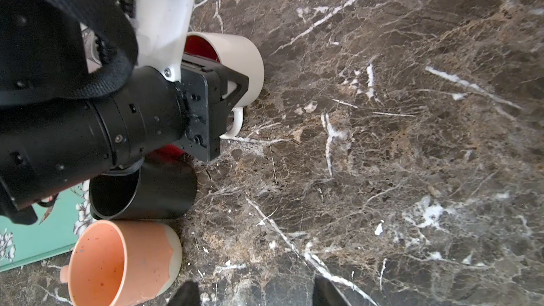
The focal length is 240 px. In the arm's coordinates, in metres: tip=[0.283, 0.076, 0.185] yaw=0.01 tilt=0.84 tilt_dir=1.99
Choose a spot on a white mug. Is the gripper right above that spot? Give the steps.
White mug: at (240, 55)
Spot straight below the gripper: (321, 253)
Error right in the picture: about -0.060 m
Error up in the picture: about 0.196 m
Picture right, in the arm's axes = (cos(yaw), sin(yaw)) = (cos(0.01), sin(0.01)) = (1.000, 0.010)
Picture up, in the arm's axes = (-sin(yaw), cos(yaw)) = (-0.010, 1.000)
Move = error right * picture right + error up * picture up = -0.060 * (1.000, 0.010) + 0.196 * (-0.010, 1.000) = (-0.062, 0.195) m
New position = tip + move = (0.283, 0.076) + (-0.062, 0.195) = (0.221, 0.271) m
Distance to move = sqrt((-0.062)^2 + 0.195^2) = 0.205 m
Lined up (within 0.02 m)? 0.205 >= 0.02, so no
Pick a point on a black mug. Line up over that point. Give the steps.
Black mug: at (145, 193)
Spot straight below the gripper: (321, 253)
Error right in the picture: about -0.164 m
Error up in the picture: about 0.058 m
Picture right, in the arm's axes = (cos(yaw), sin(yaw)) = (cos(0.01), sin(0.01)) = (1.000, 0.010)
Picture up, in the arm's axes = (-sin(yaw), cos(yaw)) = (-0.010, 1.000)
Move = error right * picture right + error up * picture up = -0.164 * (1.000, 0.010) + 0.058 * (-0.010, 1.000) = (-0.165, 0.056) m
New position = tip + move = (0.283, 0.076) + (-0.165, 0.056) = (0.118, 0.132) m
Distance to move = sqrt((-0.165)^2 + 0.056^2) = 0.174 m
Lined up before moving (within 0.02 m)? 0.174 >= 0.02, so no
